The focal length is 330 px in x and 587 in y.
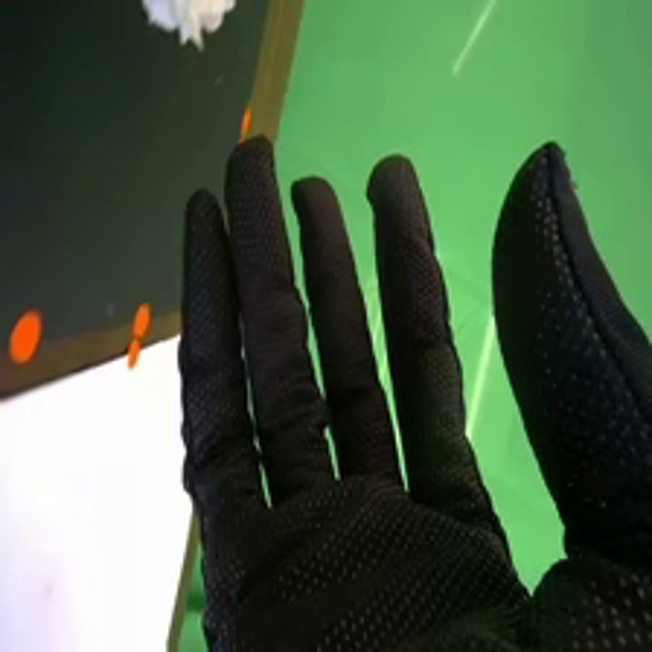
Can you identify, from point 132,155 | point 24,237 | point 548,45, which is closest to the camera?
point 24,237

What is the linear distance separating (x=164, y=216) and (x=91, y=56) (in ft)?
0.319

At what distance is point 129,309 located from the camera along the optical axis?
0.240 metres

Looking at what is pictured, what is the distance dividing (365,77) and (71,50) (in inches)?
27.61

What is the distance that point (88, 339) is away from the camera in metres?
0.206

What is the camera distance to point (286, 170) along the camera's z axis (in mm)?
785

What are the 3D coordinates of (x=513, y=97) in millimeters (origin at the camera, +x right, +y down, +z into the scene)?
(424, -292, 751)

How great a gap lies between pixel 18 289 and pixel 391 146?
71.6cm

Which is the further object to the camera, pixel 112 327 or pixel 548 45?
pixel 548 45

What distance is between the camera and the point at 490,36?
75.4 centimetres

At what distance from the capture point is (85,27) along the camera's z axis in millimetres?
157

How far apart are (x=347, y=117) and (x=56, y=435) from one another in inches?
27.19

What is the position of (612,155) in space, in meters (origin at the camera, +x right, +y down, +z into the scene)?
(0.640, -0.213, 0.736)

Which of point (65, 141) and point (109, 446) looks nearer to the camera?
point (65, 141)

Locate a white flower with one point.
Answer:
(190,13)

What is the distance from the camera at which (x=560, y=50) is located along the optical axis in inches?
29.25

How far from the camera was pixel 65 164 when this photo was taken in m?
0.163

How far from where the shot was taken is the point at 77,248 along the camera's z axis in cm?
18.2
